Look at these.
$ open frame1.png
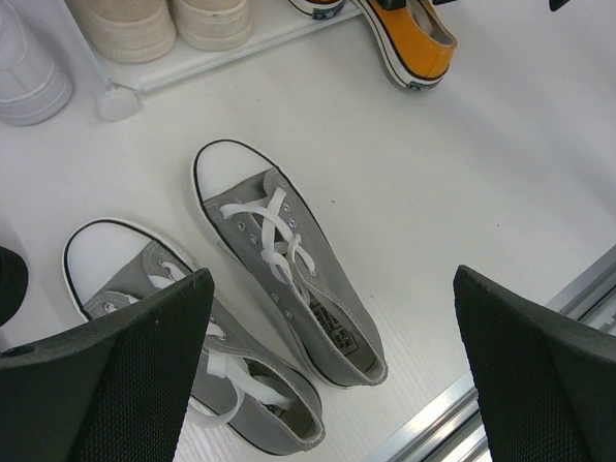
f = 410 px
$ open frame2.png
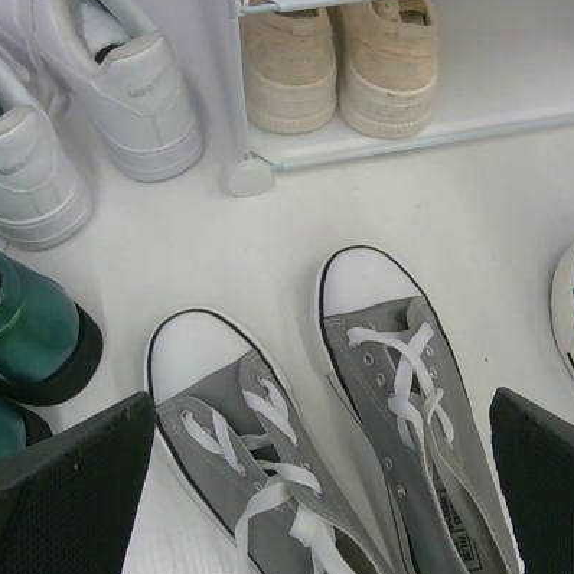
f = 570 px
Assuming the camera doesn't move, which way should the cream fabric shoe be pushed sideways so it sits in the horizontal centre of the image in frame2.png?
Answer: Left.
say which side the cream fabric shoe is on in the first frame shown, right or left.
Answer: Left.
